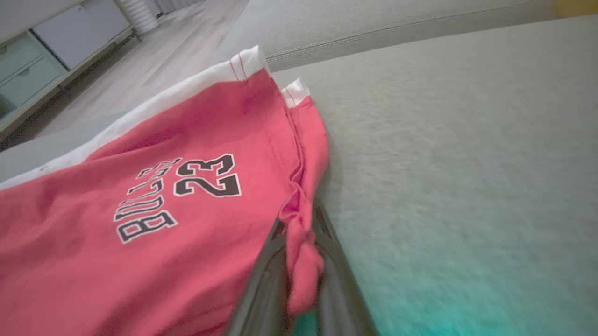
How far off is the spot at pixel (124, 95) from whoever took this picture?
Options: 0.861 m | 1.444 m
1.444 m
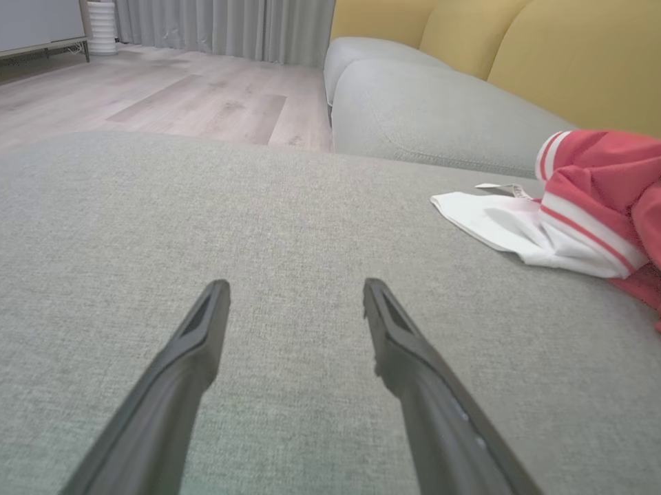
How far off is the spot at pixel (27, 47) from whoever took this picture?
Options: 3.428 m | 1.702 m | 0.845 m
1.702 m
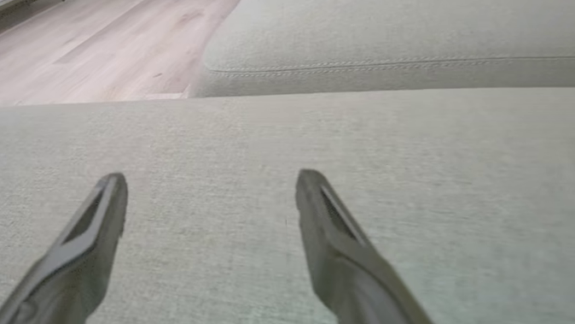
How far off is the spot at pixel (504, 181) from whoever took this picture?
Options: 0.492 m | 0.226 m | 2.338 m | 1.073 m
0.226 m
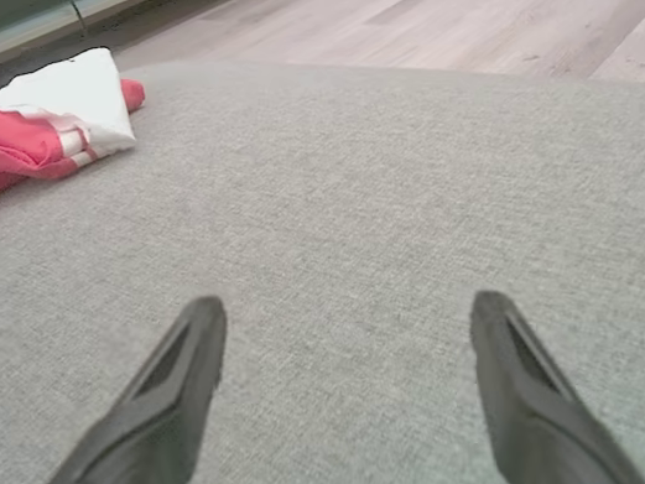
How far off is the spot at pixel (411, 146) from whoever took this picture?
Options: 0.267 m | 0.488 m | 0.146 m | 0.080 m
0.267 m
